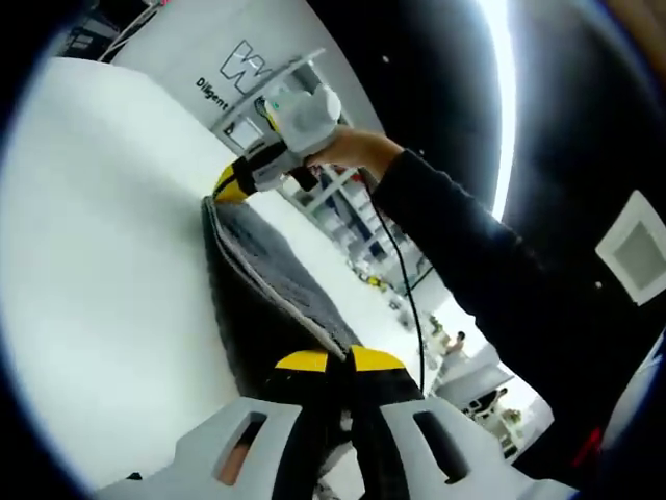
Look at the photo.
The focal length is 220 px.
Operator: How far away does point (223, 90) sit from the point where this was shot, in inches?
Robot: About 68 inches from the camera.
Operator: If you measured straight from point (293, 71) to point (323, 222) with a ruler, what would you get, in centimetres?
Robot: That's roughly 220 centimetres.
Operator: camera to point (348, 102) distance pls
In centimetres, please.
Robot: Around 271 centimetres.
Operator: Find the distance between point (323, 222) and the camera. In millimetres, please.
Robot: 3346 millimetres.
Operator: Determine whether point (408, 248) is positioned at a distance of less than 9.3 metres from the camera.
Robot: Yep.
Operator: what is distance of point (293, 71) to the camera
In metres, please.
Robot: About 1.92 metres from the camera.
